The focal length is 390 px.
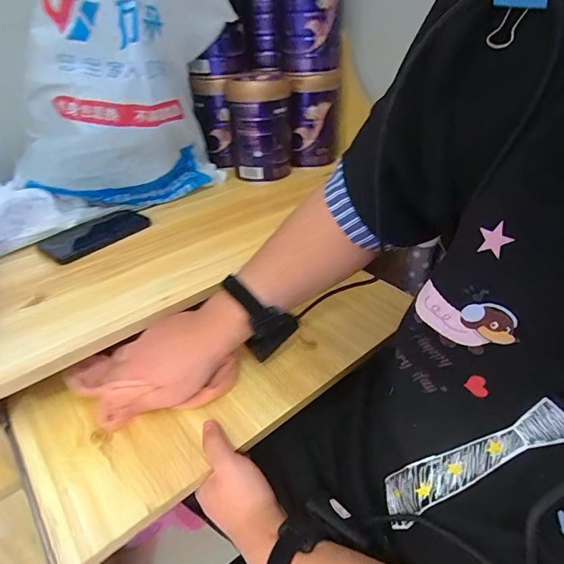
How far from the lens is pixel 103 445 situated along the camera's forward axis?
431mm

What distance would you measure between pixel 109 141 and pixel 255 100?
297mm

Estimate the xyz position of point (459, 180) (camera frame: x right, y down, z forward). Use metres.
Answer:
(0.123, -0.070, 0.273)

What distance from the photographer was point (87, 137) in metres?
0.603

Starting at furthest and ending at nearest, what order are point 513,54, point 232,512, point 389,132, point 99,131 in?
point 99,131
point 232,512
point 389,132
point 513,54

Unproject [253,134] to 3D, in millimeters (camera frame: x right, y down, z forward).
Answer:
(-56, -295, 788)

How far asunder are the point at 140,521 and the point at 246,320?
8.42 inches

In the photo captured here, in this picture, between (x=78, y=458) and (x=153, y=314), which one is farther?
(x=153, y=314)

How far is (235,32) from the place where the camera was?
2.590 feet

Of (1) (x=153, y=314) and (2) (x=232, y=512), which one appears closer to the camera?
(2) (x=232, y=512)

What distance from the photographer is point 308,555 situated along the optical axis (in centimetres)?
31.8

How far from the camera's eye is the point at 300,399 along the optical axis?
0.476 meters

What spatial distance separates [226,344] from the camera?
430mm

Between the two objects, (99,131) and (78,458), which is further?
(99,131)

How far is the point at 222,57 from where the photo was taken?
31.75 inches

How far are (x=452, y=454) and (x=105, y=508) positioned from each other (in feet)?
1.053

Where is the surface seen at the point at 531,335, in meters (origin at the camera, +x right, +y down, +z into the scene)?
(0.156, 0.033, 0.246)

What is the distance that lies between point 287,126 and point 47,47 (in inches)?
16.71

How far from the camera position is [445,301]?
0.279m

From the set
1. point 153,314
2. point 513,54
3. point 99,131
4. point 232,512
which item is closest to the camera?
point 513,54

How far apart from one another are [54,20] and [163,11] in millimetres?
214

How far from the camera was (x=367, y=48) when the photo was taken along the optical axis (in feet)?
2.744

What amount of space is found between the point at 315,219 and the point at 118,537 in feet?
1.192
